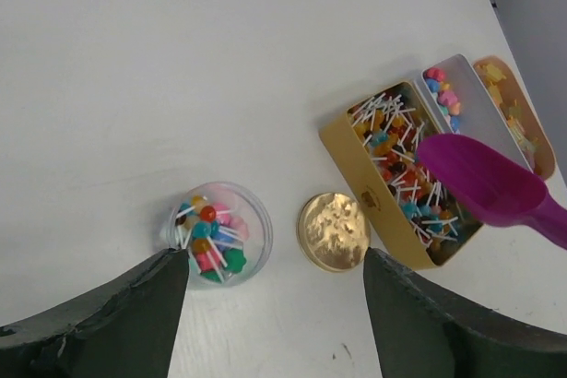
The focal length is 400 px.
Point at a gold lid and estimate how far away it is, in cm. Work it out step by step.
Position in the image: (333, 228)
Endpoints: (333, 193), (333, 271)
Size in the image = 271 − 193 = 78 px
Actual size ≈ 8.1 cm
Distance from the camera = focal length × actual size / size in the image = 400 × 8.1 / 78 = 41.5 cm
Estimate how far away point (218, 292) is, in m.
0.354
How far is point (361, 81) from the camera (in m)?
0.491
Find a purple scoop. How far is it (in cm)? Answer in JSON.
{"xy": [498, 190], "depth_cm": 35.3}
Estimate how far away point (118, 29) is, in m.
0.372
